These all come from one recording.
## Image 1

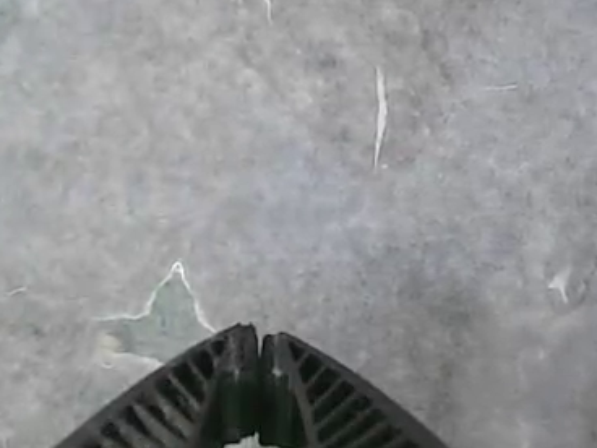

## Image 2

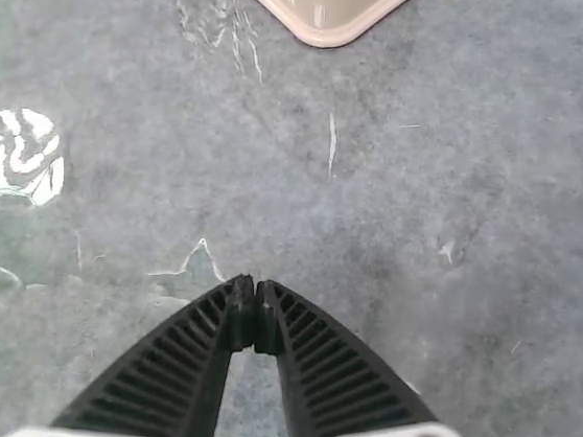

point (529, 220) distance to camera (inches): 6.8
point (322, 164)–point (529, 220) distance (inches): 3.0
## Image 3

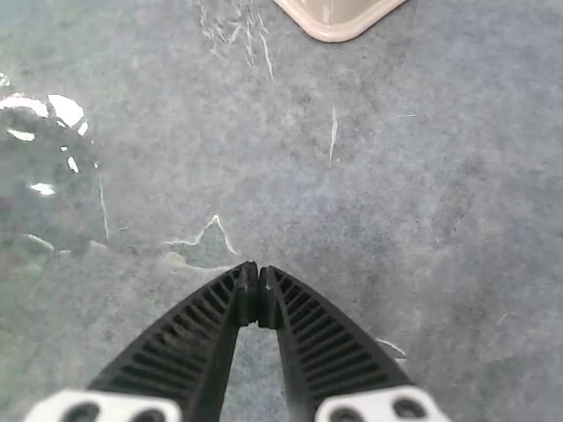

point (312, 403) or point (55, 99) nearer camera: point (312, 403)
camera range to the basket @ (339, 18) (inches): 7.4
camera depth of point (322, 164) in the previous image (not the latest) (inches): 7.4
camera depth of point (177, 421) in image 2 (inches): 3.2
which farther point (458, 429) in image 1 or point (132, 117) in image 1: point (132, 117) in image 1
